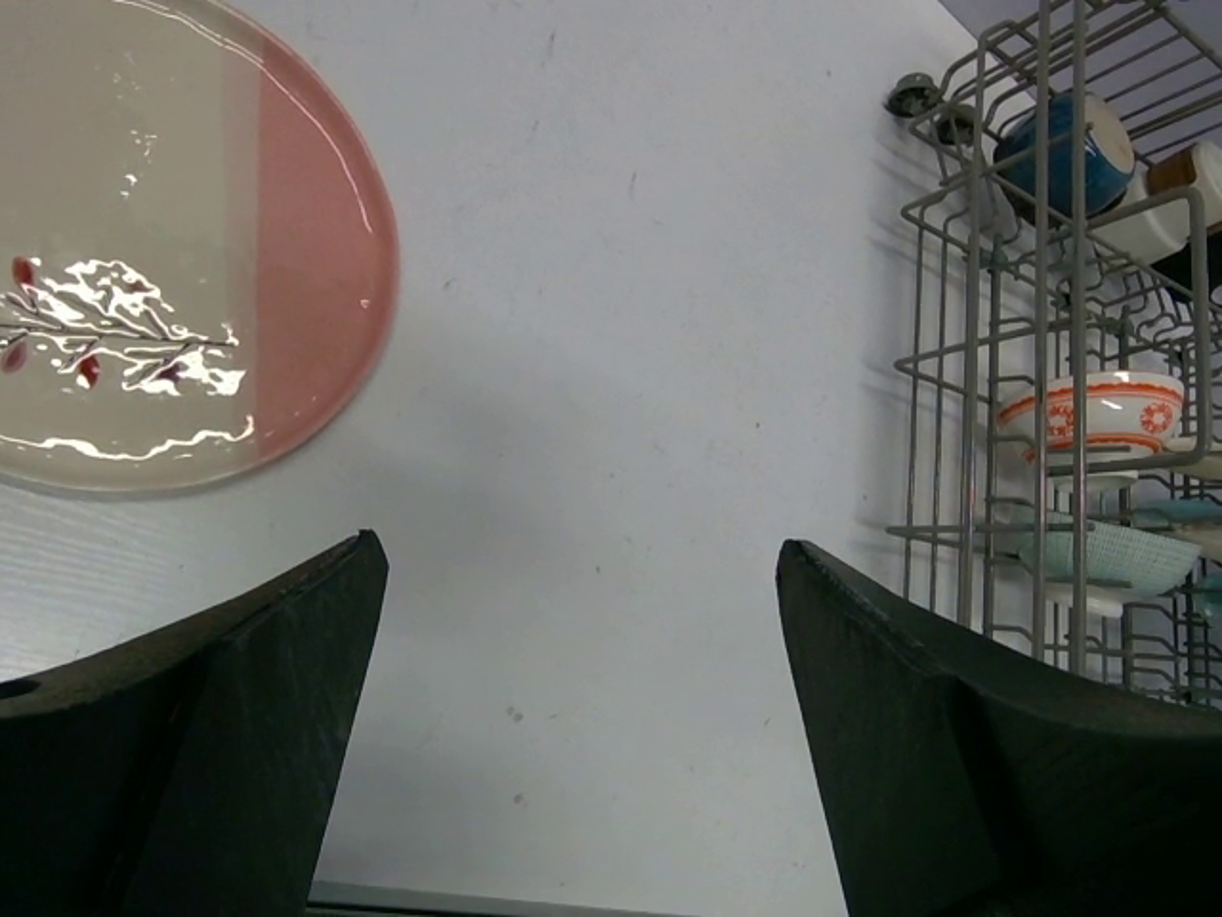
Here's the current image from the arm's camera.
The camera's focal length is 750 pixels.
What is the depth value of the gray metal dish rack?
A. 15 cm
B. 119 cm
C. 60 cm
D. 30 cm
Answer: C
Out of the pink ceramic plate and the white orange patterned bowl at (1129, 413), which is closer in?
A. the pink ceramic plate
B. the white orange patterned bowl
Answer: A
